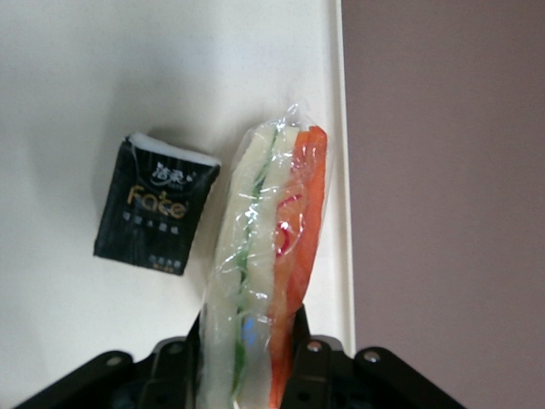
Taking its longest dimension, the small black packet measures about 72 mm.
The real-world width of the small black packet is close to 51 mm.
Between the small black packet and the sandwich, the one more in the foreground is the sandwich.
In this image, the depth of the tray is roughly 189 mm.
